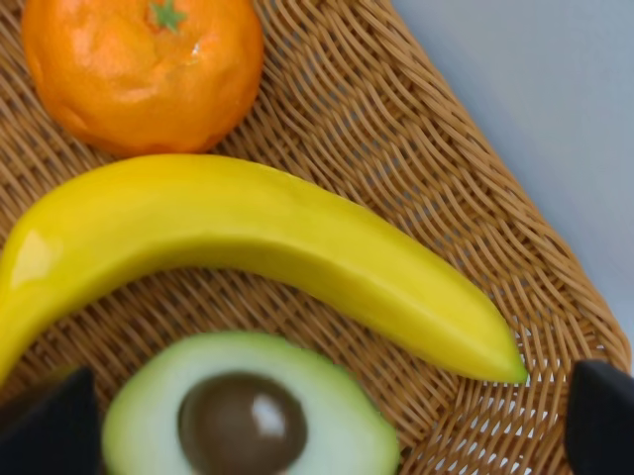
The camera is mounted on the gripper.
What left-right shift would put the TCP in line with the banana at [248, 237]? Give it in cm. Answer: left 2.5
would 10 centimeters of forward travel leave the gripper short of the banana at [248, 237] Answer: no
